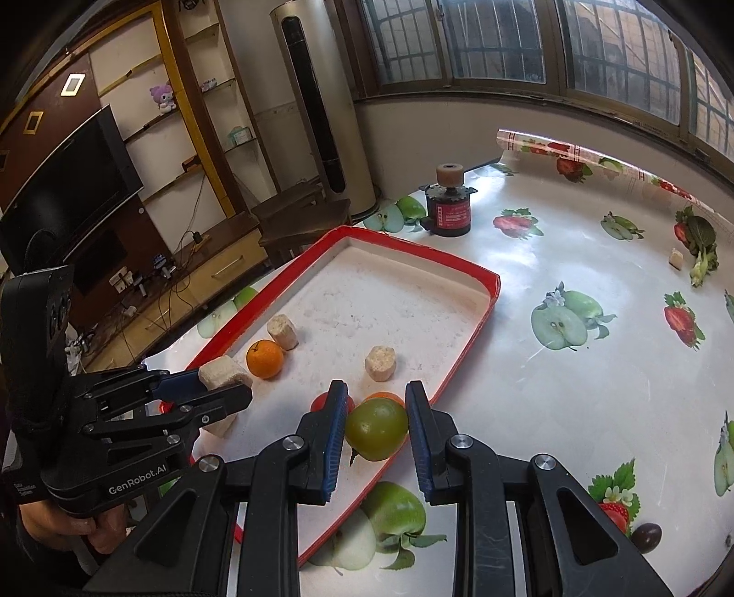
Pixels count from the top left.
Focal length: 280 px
Q: If a horizontal line sweeps down the photo from its top edge, which would it touch first, the green fruit at (393, 510) or the orange at (264, 359)?
A: The orange
Q: From the camera's view, which way should the tomato at (375, 430) not be slid if it is meant to get closer to the orange at (264, 359) sideways: left or right?
A: Right
Q: To tow the orange at (264, 359) farther from the small cube at (380, 361), which way should the robot drag it, left or right?
A: Left
